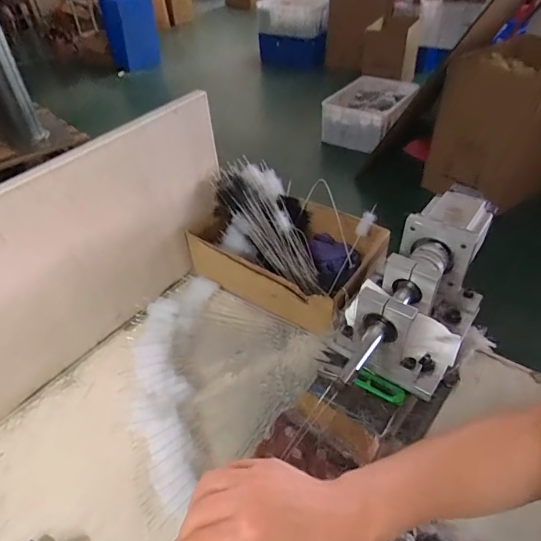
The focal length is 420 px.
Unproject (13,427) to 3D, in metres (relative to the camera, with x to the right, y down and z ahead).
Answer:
(-0.338, 0.206, 0.541)

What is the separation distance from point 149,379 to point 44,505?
0.579ft

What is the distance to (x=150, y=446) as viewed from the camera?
0.486 metres

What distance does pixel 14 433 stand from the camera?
0.535 meters

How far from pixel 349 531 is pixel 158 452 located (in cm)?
27.7

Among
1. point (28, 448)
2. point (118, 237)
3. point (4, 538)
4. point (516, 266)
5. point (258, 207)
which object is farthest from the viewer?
point (516, 266)

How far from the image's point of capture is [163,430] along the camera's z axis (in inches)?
19.82

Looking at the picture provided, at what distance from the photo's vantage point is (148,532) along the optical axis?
0.428 m

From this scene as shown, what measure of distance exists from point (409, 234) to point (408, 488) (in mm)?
325

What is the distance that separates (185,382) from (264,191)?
341 mm

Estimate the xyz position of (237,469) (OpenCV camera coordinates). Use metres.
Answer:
(-0.025, 0.149, 0.310)

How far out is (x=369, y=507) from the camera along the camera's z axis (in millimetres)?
286

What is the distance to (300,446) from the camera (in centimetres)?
44.0

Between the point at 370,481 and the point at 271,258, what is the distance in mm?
405

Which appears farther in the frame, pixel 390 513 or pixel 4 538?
pixel 4 538

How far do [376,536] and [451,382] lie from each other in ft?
1.064

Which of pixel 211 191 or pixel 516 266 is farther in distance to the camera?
pixel 516 266

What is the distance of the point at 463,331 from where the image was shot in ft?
1.742

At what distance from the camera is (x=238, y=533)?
259 mm

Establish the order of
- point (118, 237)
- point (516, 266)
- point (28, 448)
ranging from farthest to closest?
point (516, 266) → point (118, 237) → point (28, 448)

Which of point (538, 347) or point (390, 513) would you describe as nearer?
point (390, 513)

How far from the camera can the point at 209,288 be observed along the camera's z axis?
70.4 centimetres

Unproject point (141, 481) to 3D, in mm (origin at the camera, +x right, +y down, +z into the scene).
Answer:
(-142, 232, 453)
